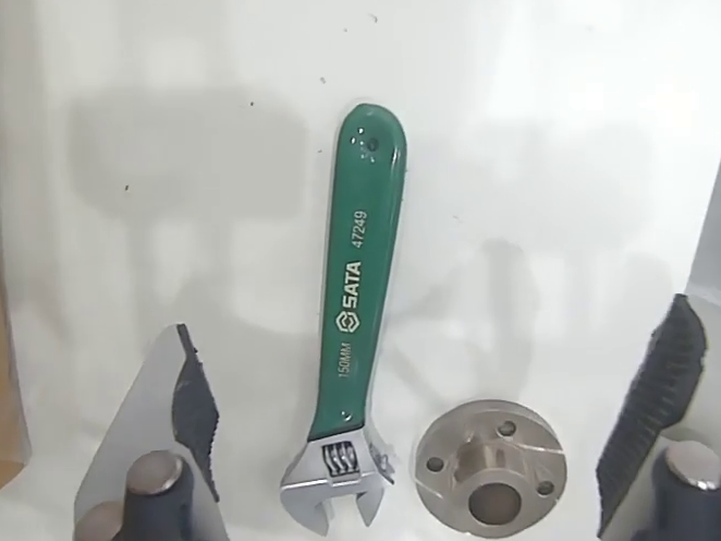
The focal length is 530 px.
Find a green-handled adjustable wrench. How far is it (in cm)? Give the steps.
Pixel: (342, 458)
Edge pixels: (334, 497), (396, 119)
Span in pixels = √((396 - 334)² + (497 - 119)²) = 383 px
Physical span ≈ 13.7 cm
Distance from the camera = focal length · physical span / span in pixels = 530 · 13.7 / 383 = 19.0 cm
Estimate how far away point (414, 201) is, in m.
0.169
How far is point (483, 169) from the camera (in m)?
0.165
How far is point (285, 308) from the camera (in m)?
0.184
